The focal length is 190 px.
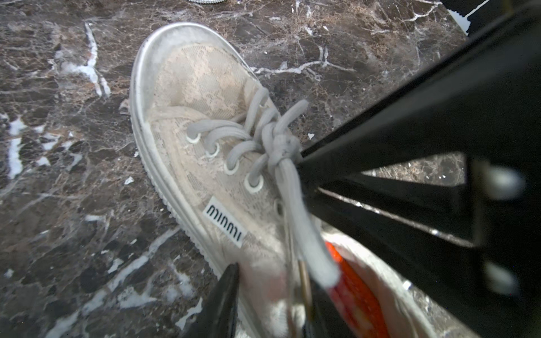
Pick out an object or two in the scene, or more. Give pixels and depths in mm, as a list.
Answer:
- shoe [205, 87]: 132 mm

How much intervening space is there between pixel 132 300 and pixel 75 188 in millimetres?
78

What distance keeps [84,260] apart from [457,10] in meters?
0.76

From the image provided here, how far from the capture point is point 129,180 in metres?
0.14

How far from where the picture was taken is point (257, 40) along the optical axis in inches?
8.53

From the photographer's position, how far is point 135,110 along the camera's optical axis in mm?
111

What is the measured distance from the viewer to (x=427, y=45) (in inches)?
12.99

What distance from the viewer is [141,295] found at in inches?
4.69

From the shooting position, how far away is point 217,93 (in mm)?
135

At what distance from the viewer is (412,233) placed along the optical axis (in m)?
0.06

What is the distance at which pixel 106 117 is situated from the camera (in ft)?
0.48

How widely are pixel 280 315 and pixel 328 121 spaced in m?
0.18

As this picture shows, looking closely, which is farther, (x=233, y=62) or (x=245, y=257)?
(x=233, y=62)

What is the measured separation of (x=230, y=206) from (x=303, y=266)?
0.127 ft

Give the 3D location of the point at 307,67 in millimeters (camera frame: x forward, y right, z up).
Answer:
(226, 50, 107)

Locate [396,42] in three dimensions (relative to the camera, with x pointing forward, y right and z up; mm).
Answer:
(304, 210, 183)

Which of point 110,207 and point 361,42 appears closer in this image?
point 110,207

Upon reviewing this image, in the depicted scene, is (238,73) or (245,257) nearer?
(245,257)
